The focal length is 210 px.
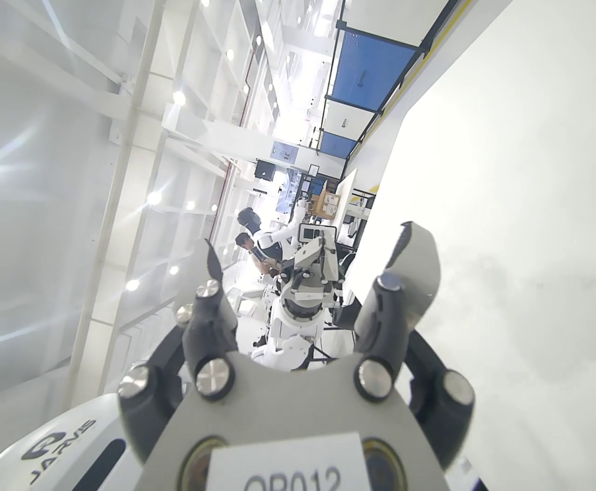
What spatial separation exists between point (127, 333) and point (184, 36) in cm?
438.8

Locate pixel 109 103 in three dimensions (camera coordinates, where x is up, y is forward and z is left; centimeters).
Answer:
(157.9, 257.6, 253.9)

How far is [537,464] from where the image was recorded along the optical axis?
5.70 inches

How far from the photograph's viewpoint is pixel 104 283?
9.342 ft

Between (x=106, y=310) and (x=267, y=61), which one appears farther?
(x=267, y=61)

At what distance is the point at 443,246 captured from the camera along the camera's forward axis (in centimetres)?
30.1

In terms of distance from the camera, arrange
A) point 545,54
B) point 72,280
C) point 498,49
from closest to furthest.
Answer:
1. point 545,54
2. point 498,49
3. point 72,280

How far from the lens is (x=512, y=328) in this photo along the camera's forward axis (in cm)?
18.9

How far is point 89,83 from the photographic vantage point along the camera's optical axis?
2.352m

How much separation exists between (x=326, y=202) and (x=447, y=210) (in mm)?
1794

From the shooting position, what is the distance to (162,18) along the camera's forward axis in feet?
8.931

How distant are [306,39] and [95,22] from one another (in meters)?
3.593

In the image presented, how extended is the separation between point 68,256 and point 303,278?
376.2 cm

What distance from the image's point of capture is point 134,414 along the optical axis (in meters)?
0.062

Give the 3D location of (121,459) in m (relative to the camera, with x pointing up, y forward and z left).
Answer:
(-0.318, 0.281, 0.265)

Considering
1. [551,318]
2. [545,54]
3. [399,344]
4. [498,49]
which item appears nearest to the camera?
[399,344]

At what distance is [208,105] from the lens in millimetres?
3696

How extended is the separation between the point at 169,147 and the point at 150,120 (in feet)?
1.782

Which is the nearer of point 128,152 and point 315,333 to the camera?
point 315,333

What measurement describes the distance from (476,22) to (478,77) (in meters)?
2.100

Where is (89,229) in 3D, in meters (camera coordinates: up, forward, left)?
(0.001, 2.696, 2.915)

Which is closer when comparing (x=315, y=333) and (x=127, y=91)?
(x=315, y=333)

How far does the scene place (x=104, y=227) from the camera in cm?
275.4
